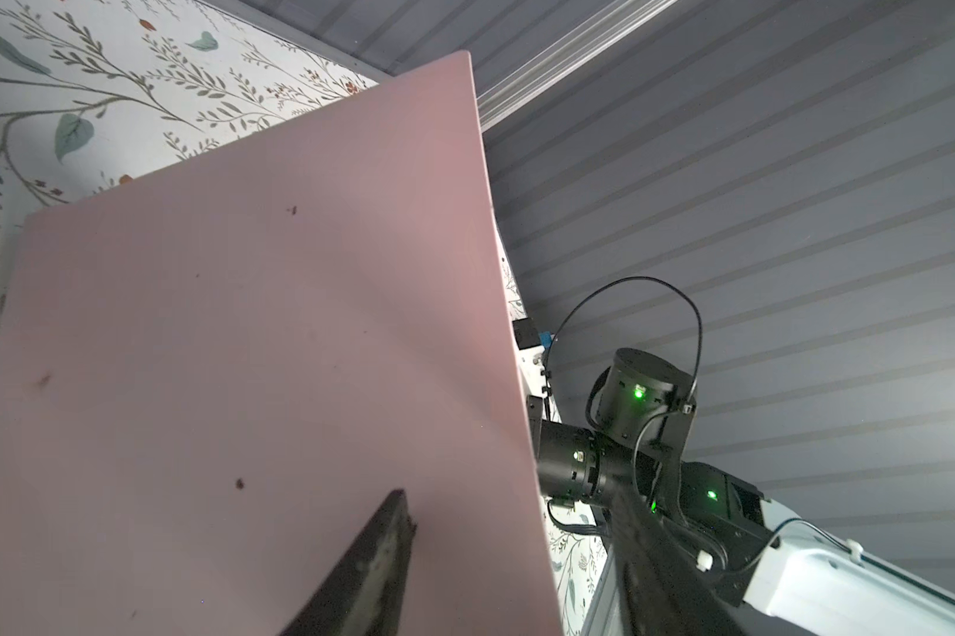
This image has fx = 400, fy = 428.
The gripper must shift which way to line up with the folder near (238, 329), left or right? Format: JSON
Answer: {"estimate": "left"}
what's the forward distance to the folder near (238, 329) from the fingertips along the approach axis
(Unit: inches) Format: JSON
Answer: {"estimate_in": 1.7}
